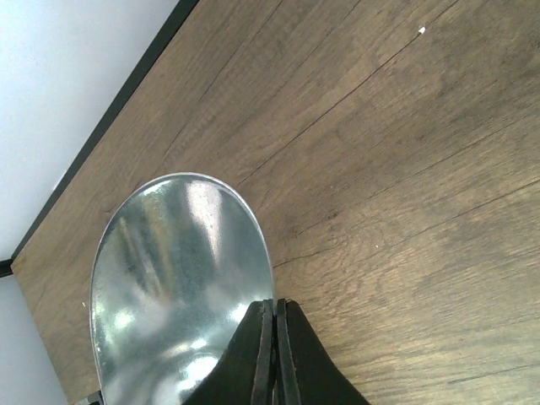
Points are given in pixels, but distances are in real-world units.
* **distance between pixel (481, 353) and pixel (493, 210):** 4.2 inches
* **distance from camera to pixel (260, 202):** 12.6 inches
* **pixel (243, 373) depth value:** 2.2 inches
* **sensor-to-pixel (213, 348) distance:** 5.3 inches
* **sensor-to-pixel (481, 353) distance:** 9.3 inches
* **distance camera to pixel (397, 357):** 10.7 inches
